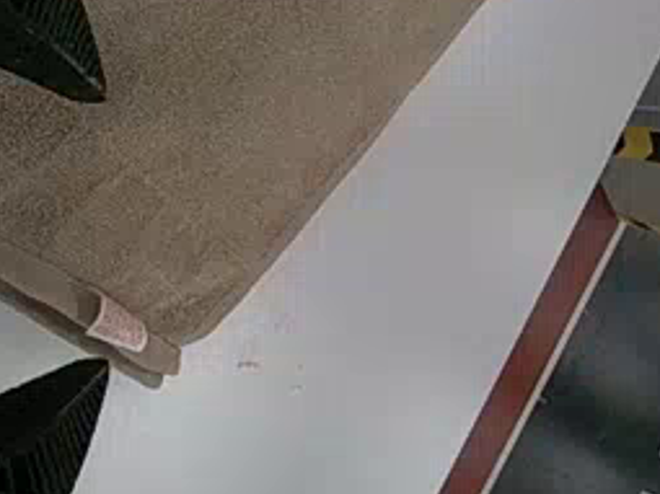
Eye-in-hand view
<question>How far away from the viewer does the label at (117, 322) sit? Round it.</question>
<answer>Maybe 0.24 meters.</answer>
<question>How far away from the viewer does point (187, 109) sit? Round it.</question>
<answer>Maybe 0.25 meters.</answer>
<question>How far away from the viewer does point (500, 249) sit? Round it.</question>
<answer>Maybe 0.50 meters.</answer>
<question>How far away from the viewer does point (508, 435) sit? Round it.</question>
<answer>Maybe 2.86 meters.</answer>
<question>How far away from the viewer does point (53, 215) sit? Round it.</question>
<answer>Maybe 0.22 meters.</answer>
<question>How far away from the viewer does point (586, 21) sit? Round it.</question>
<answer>Maybe 0.48 meters.</answer>
